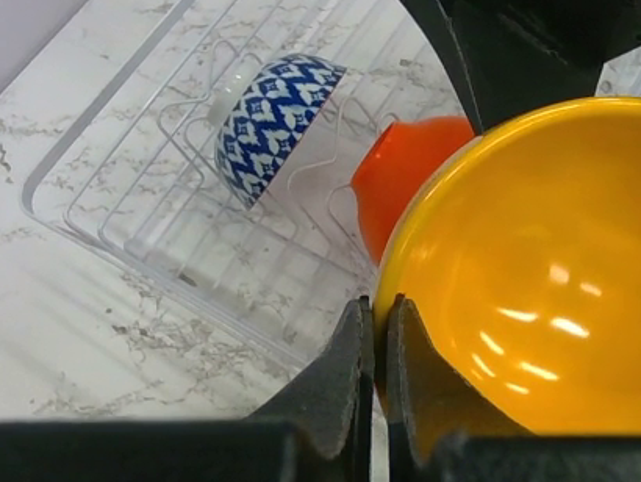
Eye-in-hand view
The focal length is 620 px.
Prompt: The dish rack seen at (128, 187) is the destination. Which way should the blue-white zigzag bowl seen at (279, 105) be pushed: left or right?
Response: Left

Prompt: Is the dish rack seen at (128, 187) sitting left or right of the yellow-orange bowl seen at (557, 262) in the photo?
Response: Left

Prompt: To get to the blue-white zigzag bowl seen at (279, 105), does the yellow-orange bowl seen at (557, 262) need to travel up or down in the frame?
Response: Up

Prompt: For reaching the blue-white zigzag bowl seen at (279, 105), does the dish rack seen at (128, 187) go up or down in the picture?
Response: Up

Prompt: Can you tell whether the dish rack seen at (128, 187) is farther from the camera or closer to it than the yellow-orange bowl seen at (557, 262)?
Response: Farther

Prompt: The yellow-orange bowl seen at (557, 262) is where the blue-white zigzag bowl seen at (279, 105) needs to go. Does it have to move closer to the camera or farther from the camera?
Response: Closer

